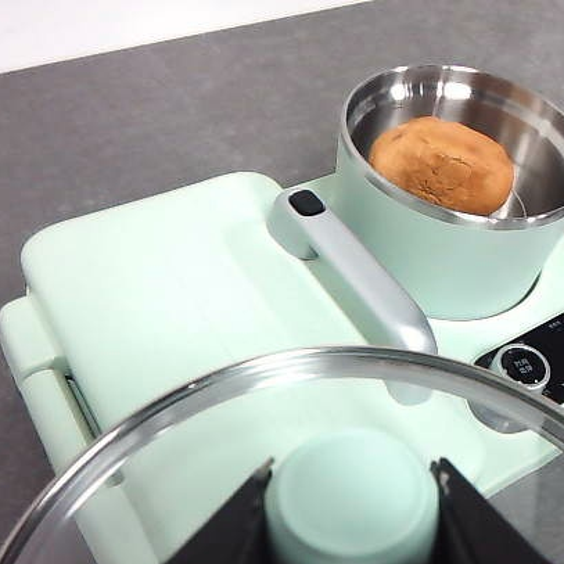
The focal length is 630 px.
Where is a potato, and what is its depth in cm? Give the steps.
Pixel: (442, 162)
Edges: (374, 140), (514, 186)
Apparent span = sqrt((514 - 374)^2 + (186 - 140)^2) = 147 px
True span ≈ 9.1 cm
Distance from the camera = focal length * true span / apparent span = 630 * 9.1 / 147 = 39.0 cm
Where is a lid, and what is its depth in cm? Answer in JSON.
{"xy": [358, 556], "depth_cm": 9.6}
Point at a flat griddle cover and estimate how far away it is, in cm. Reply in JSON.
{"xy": [176, 286], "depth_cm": 35.1}
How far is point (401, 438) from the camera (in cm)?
19.5
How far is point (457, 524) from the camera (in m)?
0.093
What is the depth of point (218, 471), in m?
0.175
